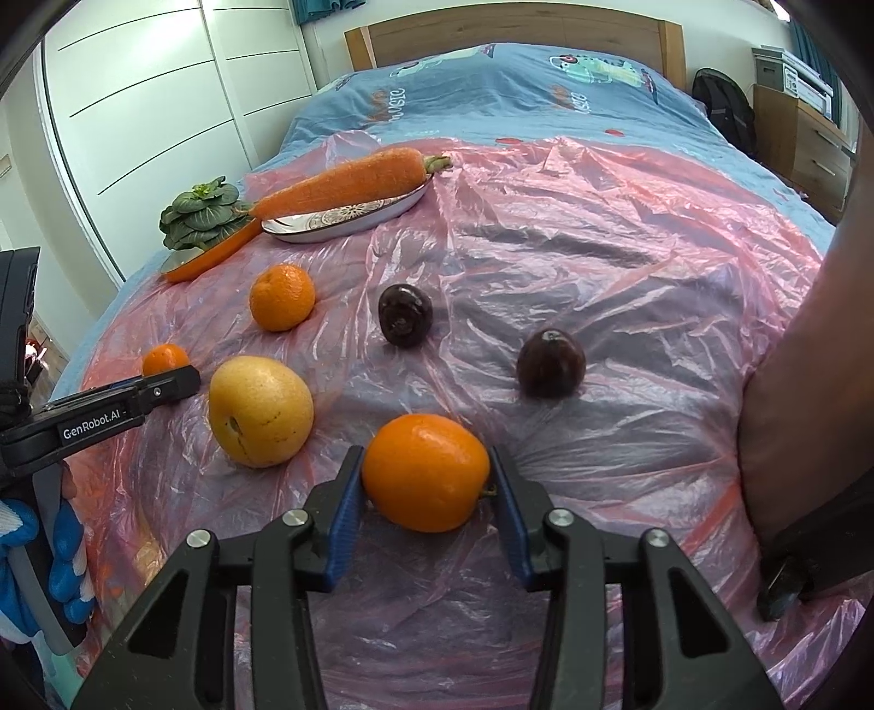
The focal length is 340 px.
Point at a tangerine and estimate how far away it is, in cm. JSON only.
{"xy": [423, 467], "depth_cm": 9.3}
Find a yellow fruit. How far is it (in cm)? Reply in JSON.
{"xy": [259, 403], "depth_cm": 11.9}
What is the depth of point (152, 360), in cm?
15.8
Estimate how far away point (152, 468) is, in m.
0.14
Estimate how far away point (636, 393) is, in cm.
11.8
